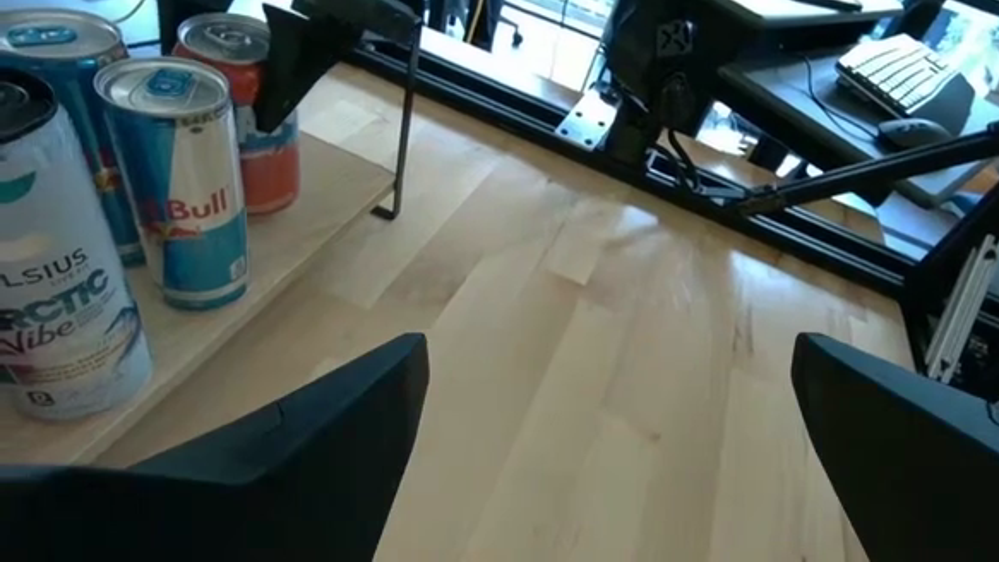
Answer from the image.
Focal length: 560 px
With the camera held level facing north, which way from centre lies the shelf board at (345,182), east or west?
West

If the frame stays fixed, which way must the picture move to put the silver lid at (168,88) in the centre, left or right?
Right

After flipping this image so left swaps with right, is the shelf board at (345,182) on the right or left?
Right

